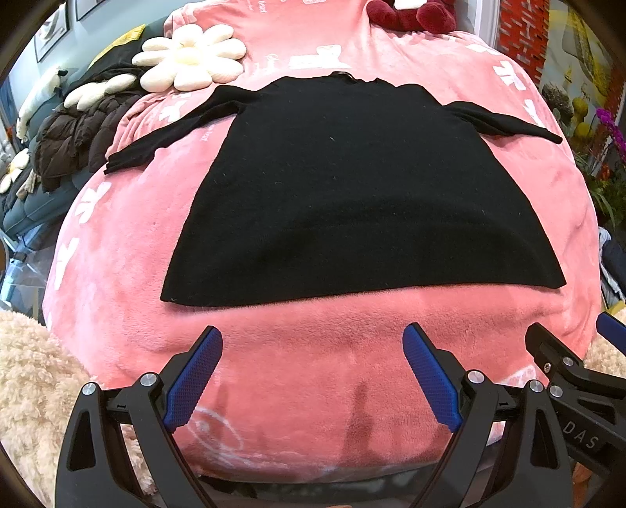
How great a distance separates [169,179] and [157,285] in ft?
0.532

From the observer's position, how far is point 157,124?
527 mm

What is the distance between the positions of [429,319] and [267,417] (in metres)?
0.135

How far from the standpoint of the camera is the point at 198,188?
22.8cm

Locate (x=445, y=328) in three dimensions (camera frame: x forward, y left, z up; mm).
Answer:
(158, -99, -49)

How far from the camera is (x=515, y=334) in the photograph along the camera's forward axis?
0.148 metres

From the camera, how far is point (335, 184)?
0.699 ft

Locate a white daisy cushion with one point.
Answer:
(192, 58)

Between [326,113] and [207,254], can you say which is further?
[326,113]

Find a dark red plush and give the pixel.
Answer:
(407, 15)

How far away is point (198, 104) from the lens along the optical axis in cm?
53.9

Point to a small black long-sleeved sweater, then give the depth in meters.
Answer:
(352, 187), 0.210 meters

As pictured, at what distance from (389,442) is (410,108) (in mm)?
439

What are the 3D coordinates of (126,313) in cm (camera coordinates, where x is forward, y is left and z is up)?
(17.6, 18.0, -4.8)

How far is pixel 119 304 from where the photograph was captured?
181mm

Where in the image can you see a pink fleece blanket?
(313, 344)

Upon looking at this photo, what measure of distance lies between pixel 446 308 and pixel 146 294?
0.258 metres

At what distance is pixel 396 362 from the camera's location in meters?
0.153

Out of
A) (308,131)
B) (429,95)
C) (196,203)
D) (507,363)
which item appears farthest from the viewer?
(429,95)

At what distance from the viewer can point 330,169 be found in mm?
223

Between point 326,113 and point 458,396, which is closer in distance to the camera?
point 458,396

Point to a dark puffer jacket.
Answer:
(74, 141)
